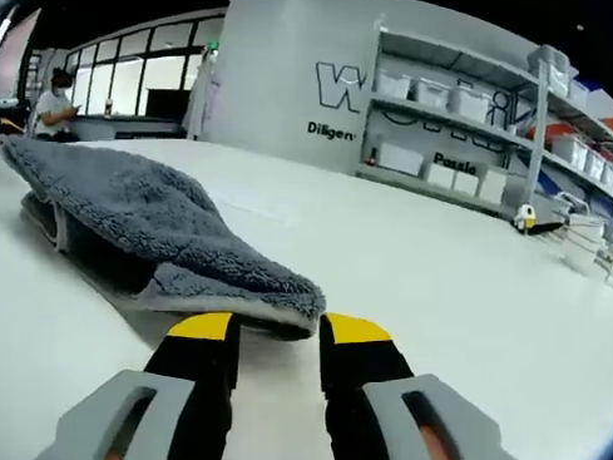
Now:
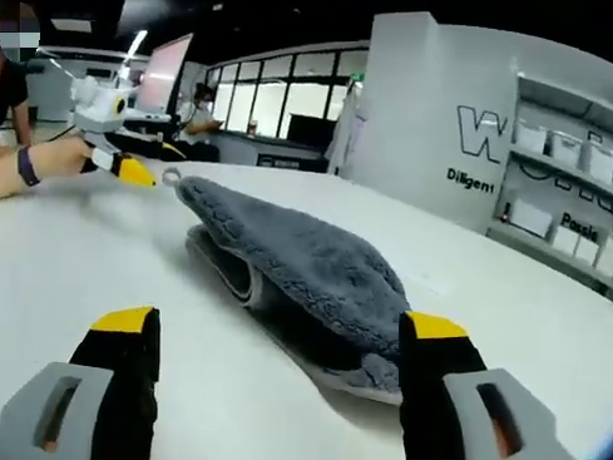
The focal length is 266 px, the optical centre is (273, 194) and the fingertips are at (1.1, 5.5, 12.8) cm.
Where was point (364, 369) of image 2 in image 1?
[155, 279]
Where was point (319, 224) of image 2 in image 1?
[120, 156]
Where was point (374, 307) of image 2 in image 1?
[168, 220]
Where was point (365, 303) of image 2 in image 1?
[155, 217]
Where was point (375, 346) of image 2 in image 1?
[164, 254]
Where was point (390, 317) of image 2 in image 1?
[189, 230]
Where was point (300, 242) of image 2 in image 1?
[99, 173]
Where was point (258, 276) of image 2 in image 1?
[63, 214]
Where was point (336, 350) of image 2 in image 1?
[133, 271]
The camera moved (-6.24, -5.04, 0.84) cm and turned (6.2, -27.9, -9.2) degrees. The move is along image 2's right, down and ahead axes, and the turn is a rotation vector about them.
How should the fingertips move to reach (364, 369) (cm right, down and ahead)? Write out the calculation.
Match in image 1: (155, 279)
Lens distortion: too large to triangulate
Estimated depth ~ 13.4 cm
Right of the camera ~ 5.8 cm
Down from the camera ~ 11.1 cm
Offset = (right, down, depth) - fingertips = (5.8, 11.1, 13.4) - (1.1, 5.5, 12.8) = (4.7, 5.6, 0.6) cm
Between the fingers? no
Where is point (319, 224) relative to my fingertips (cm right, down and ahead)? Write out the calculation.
Match in image 1: (120, 156)
Lens distortion: too large to triangulate
Estimated depth ~ 24.1 cm
Right of the camera = (x - centre x) * depth / focal length = (319 - 273) * 24.1 / 266 = 4.2 cm
Down from the camera = (y - centre y) * depth / focal length = (224 - 194) * 24.1 / 266 = 2.7 cm
Offset = (right, down, depth) - fingertips = (4.2, 2.7, 24.1) - (1.1, 5.5, 12.8) = (3.1, -2.8, 11.3) cm
Between the fingers? no
